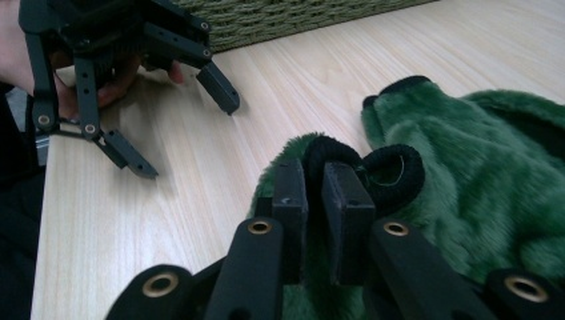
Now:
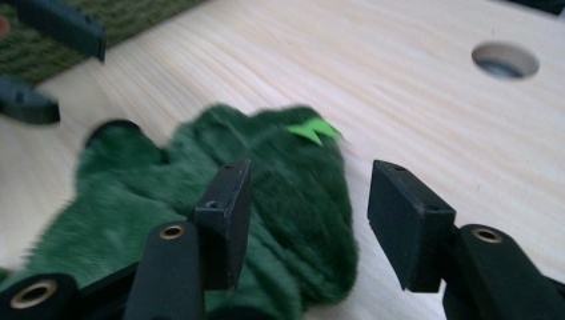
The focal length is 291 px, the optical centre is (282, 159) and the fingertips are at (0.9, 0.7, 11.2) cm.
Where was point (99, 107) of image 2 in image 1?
[331, 69]
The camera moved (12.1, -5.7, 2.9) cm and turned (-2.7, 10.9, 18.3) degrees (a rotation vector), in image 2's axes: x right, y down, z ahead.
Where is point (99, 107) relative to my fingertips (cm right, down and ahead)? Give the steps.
In image 1: (331, 69)
Lens distortion: small
With the camera's turn undone = (331, 69) rotated by (2.7, -10.9, -18.3) degrees = (243, 52)
Disparity in x = 243 - 99 = 144 px
Pixels from centre = 243 - 282 = -39 px
Depth = (focal length × move right - pixels from centre × move ahead) / disparity = (291 × 12.1 - (-39) × 2.9) / 144 = (3521.1 - (-113.1)) / 144 = 3634.2 / 144 = 25.2 cm
Right of the camera ≈ -16.0 cm
Down from the camera ≈ -4.6 cm
From the fingertips = (right, down, depth) - fingertips = (-16.0, -4.6, 25.2) - (0.9, 0.7, 11.2) = (-16.9, -5.3, 14.0) cm
If I closed now, would that point be between the fingertips? no
